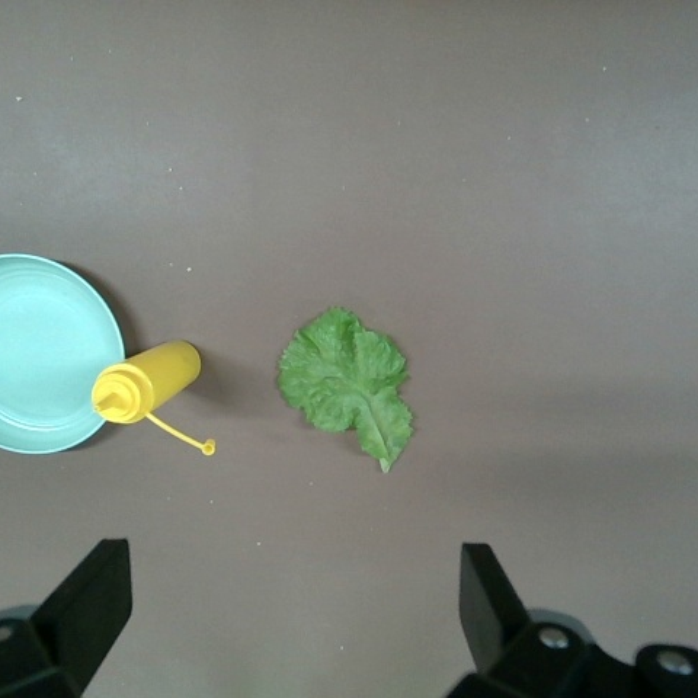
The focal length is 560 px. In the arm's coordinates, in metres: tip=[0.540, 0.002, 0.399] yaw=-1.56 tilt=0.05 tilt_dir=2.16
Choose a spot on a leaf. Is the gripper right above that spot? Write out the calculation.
Leaf: at (342, 371)
Where the gripper would land: (338, 356)
Gap right in the picture: about 0.003 m
Gap up in the picture: about -0.014 m
Picture right, in the arm's axes = (cos(yaw), sin(yaw)) = (cos(-1.56), sin(-1.56)) = (0.011, -1.000)
Picture up, in the arm's axes = (-sin(yaw), cos(yaw)) = (1.000, 0.011)
Move = gap right * picture right + gap up * picture up = 0.003 * (0.011, -1.000) + (-0.014) * (1.000, 0.011) = (-0.014, -0.003) m
New position = tip + move = (0.540, 0.002) + (-0.014, -0.003) = (0.526, -0.001) m
Length of the move = sqrt((-0.014)^2 + (-0.003)^2) = 0.014 m
Lined up (within 0.02 m)? 0.014 < 0.02, so yes
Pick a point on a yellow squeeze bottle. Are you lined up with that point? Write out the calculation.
Yellow squeeze bottle: at (138, 384)
Where the gripper would land: (338, 356)
Gap right in the picture: about -0.145 m
Gap up in the picture: about 0.001 m
Picture right, in the arm's axes = (cos(yaw), sin(yaw)) = (cos(-1.56), sin(-1.56)) = (0.011, -1.000)
Picture up, in the arm's axes = (-sin(yaw), cos(yaw)) = (1.000, 0.011)
Move = gap right * picture right + gap up * picture up = -0.145 * (0.011, -1.000) + 0.001 * (1.000, 0.011) = (-0.001, 0.145) m
New position = tip + move = (0.540, 0.002) + (-0.001, 0.145) = (0.539, 0.147) m
Length of the move = sqrt((-0.001)^2 + 0.145^2) = 0.145 m
Lined up (within 0.02 m)? 0.145 >= 0.02, so no
